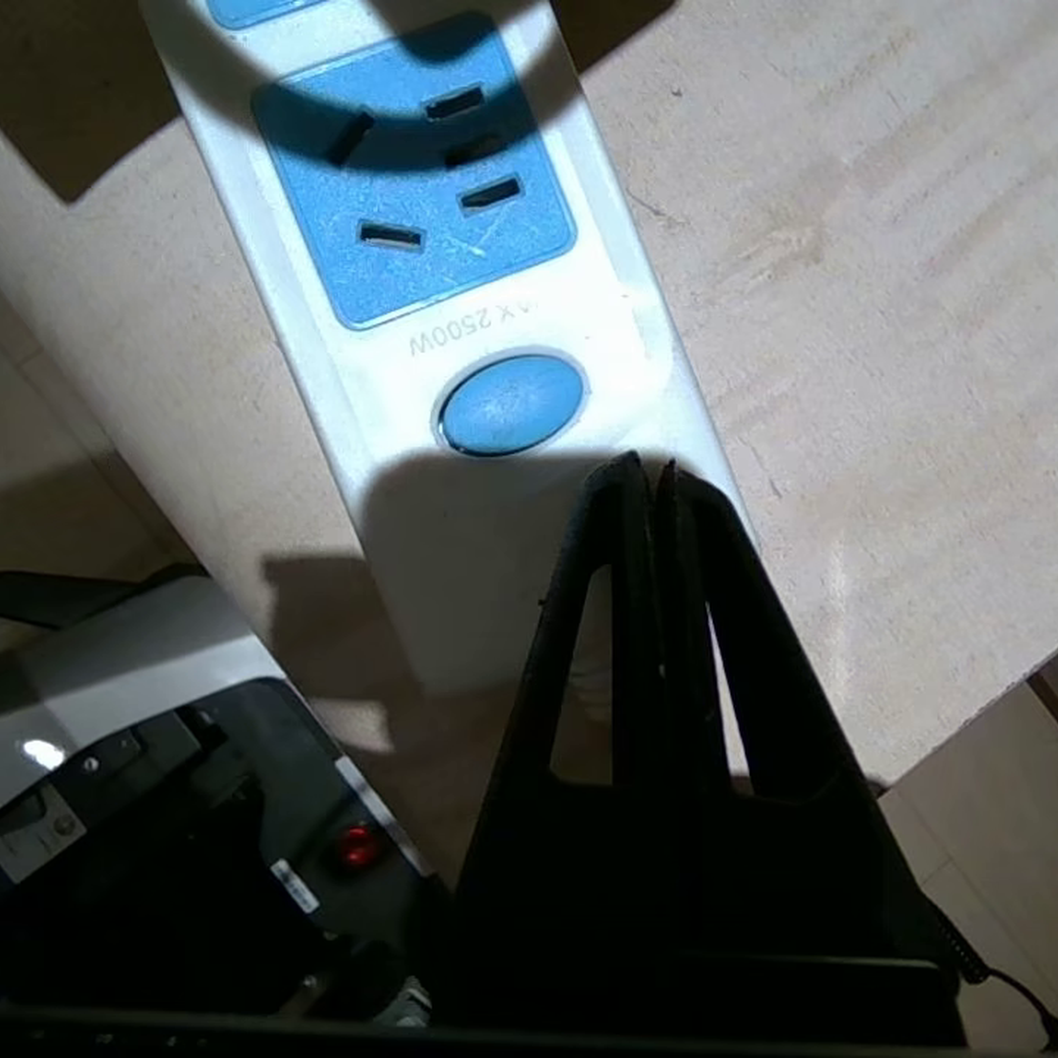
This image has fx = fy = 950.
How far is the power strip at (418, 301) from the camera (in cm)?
13.1
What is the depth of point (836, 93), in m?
0.17
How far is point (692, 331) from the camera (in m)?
0.17
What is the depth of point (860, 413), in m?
0.17
